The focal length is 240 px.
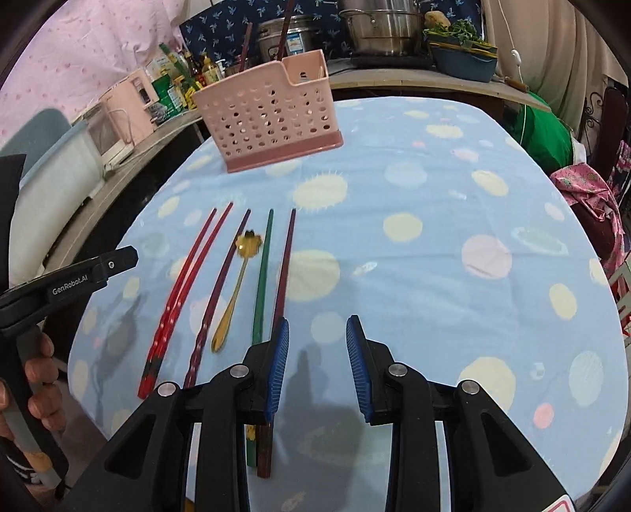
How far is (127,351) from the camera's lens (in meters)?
0.190

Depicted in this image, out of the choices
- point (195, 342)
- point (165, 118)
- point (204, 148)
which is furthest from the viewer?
point (165, 118)

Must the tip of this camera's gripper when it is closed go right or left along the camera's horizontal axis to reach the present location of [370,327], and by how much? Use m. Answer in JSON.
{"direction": "right", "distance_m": 0.035}

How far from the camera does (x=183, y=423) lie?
0.060m

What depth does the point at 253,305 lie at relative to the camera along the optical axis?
7.63 inches

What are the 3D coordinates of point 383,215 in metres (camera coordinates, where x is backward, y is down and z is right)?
(-0.220, -0.046, 0.061)

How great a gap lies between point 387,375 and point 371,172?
0.790 feet

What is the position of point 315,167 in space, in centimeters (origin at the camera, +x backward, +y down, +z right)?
(-29.5, -12.4, -0.2)

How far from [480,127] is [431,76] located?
34.2cm

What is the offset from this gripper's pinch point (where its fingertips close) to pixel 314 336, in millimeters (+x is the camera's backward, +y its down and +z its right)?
(-38, 14, -3)

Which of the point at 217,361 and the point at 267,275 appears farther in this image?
the point at 267,275

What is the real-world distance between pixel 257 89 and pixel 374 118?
0.220m

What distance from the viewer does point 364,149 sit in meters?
0.301

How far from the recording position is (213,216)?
28.5 cm

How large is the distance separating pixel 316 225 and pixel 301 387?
14.7cm

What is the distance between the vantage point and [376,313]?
0.167 meters

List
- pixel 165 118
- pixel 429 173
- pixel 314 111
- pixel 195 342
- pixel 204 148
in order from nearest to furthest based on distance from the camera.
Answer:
pixel 195 342 → pixel 429 173 → pixel 314 111 → pixel 204 148 → pixel 165 118

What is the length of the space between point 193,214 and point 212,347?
207mm

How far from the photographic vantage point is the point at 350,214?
0.229 metres

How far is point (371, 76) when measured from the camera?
517 millimetres

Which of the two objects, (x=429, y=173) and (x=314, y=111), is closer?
(x=429, y=173)

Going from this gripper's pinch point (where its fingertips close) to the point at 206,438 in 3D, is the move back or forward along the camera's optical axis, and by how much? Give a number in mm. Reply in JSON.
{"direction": "back", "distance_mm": 82}

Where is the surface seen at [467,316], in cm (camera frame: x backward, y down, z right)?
(-14.6, 3.6, 10.5)

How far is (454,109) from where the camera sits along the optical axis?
0.368 metres

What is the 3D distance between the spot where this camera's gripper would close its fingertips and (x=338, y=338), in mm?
38

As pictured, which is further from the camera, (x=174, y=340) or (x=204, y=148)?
(x=204, y=148)

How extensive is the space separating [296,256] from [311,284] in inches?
1.29
